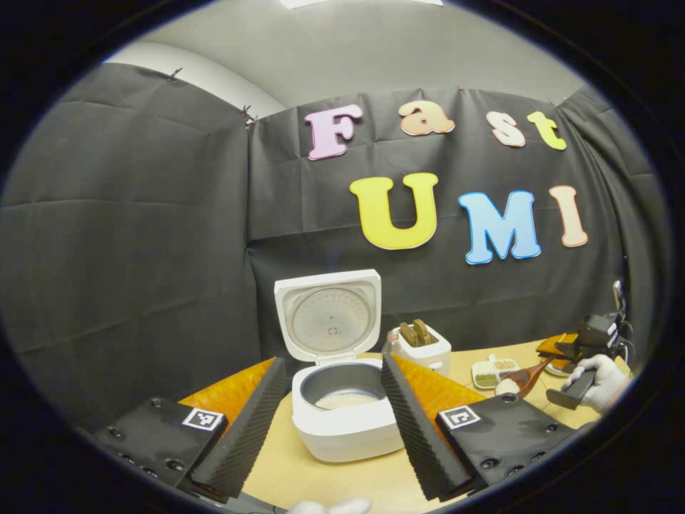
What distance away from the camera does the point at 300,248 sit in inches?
38.17

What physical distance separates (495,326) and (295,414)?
2.781 ft

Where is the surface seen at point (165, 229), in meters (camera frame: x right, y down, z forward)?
(-0.633, -0.116, 0.634)

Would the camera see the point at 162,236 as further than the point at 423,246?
No

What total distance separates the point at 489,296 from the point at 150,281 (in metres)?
1.263

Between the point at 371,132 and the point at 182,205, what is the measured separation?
35.37 inches

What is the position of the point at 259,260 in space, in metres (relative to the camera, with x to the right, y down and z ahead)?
(-0.386, 0.020, 1.008)

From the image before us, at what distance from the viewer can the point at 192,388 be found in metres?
0.585

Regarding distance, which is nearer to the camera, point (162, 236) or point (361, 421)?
point (361, 421)

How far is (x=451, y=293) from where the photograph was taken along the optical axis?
2.713 ft

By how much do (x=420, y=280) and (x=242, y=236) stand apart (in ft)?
2.689

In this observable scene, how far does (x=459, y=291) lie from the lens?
0.817m

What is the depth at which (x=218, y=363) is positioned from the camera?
737mm

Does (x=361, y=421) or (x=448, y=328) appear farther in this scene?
(x=448, y=328)

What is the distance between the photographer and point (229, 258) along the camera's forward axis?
90.8 cm

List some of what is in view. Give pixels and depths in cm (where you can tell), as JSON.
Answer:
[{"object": "white rice cooker", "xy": [347, 428], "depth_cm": 27.6}, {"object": "white toaster", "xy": [425, 350], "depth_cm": 55.9}, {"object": "spoon", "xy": [527, 378]}]

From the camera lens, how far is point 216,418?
0.058m

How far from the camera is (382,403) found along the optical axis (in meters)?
0.340
